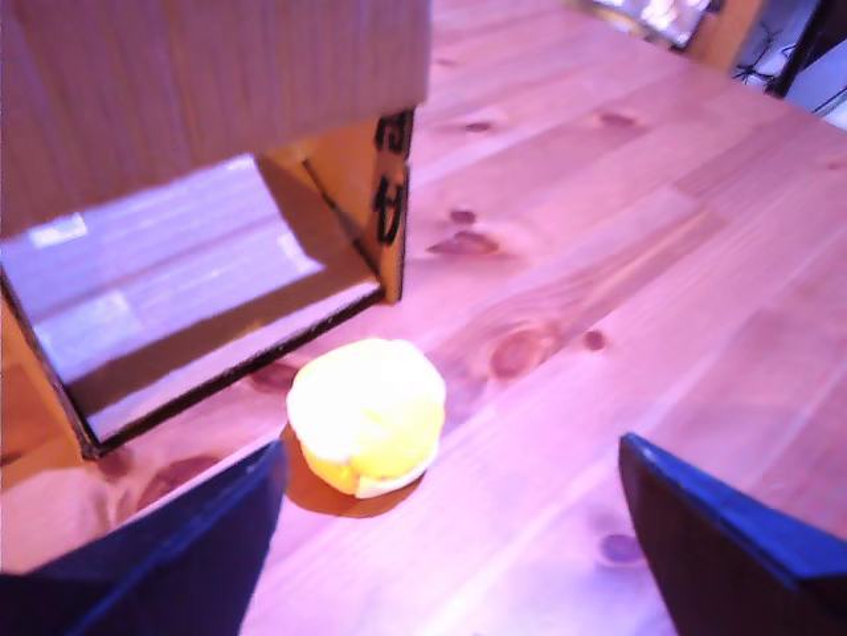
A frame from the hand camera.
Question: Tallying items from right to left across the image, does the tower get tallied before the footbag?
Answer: no

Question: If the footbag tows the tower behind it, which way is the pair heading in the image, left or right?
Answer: right

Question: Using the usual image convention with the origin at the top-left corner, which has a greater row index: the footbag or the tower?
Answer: the footbag

